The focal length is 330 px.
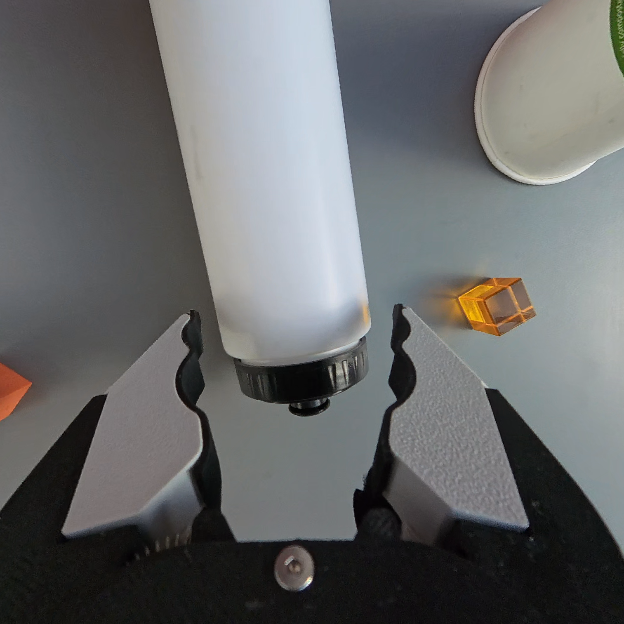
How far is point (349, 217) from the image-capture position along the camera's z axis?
14.0 cm

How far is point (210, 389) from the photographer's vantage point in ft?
0.65

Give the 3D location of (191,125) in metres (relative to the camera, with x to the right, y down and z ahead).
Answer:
(-0.044, -0.067, 0.125)

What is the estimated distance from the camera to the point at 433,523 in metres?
0.06

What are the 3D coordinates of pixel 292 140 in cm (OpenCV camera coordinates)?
(-0.7, -6.0, 12.3)

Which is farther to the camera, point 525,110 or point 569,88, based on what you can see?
point 525,110

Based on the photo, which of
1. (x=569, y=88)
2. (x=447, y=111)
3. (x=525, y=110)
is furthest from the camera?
(x=447, y=111)

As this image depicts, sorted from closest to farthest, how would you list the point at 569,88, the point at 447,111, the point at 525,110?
1. the point at 569,88
2. the point at 525,110
3. the point at 447,111

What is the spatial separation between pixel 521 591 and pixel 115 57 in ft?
0.83

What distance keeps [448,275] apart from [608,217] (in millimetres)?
104

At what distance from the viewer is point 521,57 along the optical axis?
172 millimetres

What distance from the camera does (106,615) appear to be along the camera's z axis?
0.04 m

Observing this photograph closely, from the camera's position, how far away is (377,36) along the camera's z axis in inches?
7.50

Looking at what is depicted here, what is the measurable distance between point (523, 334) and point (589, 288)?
0.164 ft

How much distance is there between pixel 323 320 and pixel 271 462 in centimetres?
12.5

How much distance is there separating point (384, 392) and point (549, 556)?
15.9cm

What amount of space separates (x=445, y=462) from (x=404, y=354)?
38 mm

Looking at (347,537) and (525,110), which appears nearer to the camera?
(525,110)

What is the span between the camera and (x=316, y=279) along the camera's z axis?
0.13 meters

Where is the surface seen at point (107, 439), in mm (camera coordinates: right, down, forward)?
(-47, 29, 72)

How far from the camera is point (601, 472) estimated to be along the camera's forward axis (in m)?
0.23

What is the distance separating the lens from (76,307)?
0.608 feet
